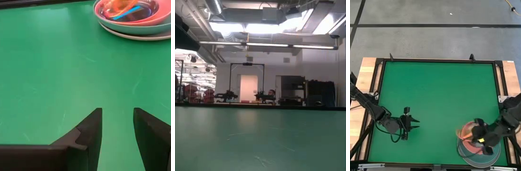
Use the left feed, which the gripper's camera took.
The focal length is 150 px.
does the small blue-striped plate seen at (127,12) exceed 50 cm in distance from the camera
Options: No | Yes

No

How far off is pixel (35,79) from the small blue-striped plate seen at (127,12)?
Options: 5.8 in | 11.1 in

11.1 in

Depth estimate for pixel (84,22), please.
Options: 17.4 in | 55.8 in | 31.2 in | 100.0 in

17.4 in

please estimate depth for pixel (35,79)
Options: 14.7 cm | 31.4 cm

31.4 cm

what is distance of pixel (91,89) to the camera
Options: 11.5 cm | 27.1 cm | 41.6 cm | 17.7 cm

27.1 cm

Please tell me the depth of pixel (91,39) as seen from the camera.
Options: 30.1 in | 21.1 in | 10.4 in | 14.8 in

14.8 in

